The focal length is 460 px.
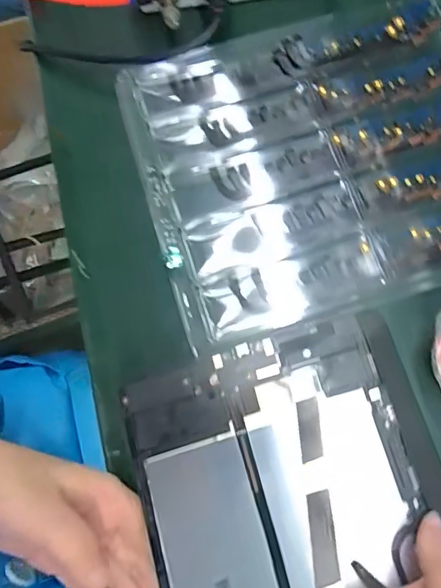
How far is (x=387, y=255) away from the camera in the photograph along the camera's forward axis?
0.307 m

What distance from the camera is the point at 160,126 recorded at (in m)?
0.343

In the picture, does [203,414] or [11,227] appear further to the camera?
[11,227]

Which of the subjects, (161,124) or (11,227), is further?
(11,227)

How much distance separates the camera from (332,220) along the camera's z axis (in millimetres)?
317

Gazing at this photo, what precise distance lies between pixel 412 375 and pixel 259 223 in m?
0.146

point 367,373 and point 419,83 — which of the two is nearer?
point 367,373

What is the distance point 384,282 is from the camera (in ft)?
0.985

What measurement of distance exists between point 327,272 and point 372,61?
17.5 centimetres

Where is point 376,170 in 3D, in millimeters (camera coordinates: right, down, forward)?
(114, -89, 319)

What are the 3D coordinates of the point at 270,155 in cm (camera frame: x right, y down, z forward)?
(3.7, -10.1, 32.8)

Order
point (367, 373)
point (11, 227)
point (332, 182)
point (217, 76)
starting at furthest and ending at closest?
point (11, 227) > point (217, 76) > point (332, 182) > point (367, 373)

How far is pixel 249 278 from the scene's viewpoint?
0.308m

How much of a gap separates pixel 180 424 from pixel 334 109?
24.6 centimetres

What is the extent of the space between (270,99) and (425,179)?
0.426 ft

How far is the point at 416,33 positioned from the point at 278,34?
10.9 centimetres

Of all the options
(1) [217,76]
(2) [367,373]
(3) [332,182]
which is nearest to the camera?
(2) [367,373]

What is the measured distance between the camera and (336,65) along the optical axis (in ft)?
1.101

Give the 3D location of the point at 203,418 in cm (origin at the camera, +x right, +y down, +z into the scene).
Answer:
(-0.8, 7.1, 27.5)

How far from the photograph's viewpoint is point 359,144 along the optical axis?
12.83 inches

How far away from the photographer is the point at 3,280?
26.56 inches

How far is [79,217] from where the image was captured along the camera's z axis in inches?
14.82

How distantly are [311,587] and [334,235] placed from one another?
20.7cm
